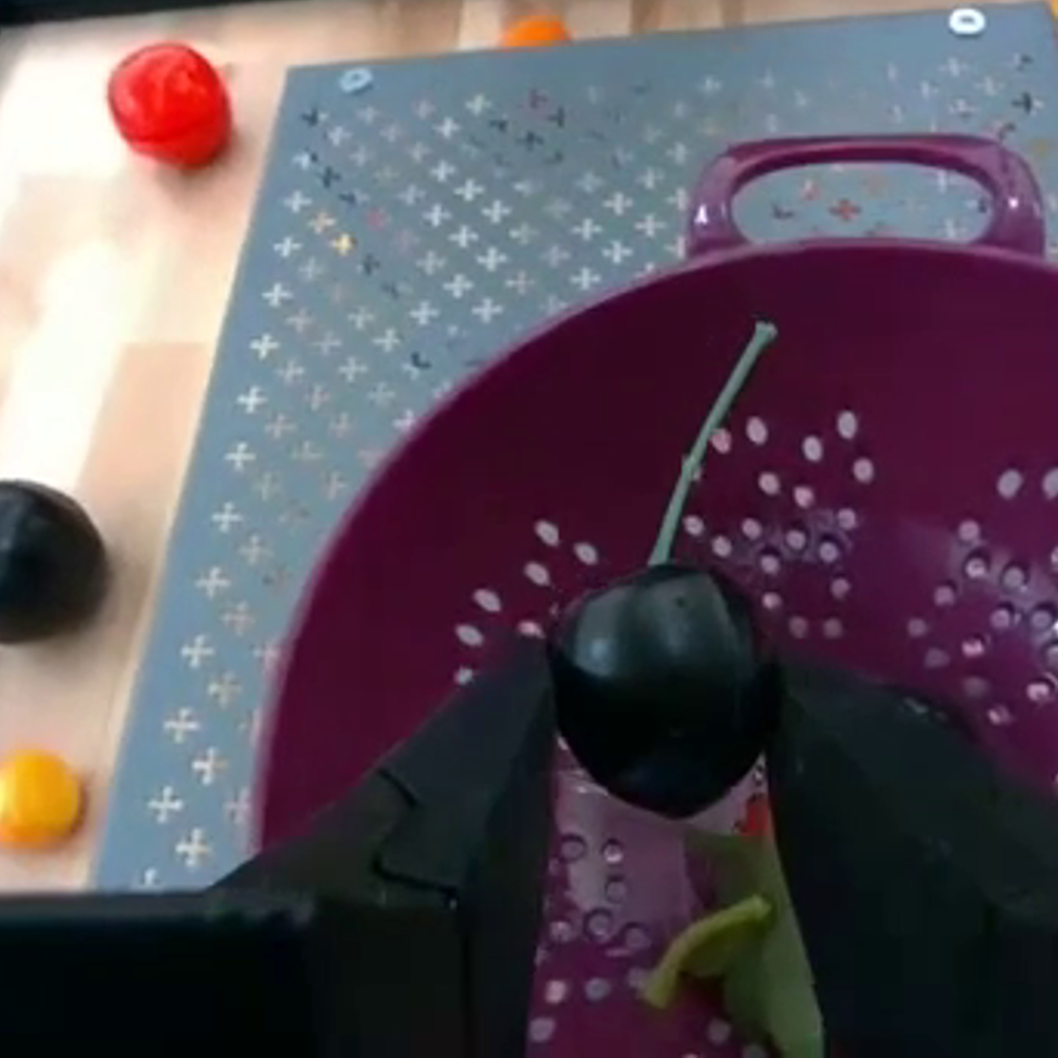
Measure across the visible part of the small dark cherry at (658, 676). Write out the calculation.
Physical size ≈ 2.6 cm
Edges: (638, 575), (686, 814)
Size in pixels = sqrt((686 - 638)^2 + (814 - 575)^2) = 244 px
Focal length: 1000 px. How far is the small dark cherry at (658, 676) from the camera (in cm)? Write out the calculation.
Distance = focal length * physical size / size in pixels = 1000 * 2.6 / 244 = 10.7 cm
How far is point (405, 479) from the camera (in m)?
0.145
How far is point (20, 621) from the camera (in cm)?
34.8
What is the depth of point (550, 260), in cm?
25.0
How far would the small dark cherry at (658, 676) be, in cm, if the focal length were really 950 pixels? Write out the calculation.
Distance = focal length * physical size / size in pixels = 950 * 2.6 / 244 = 10.1 cm
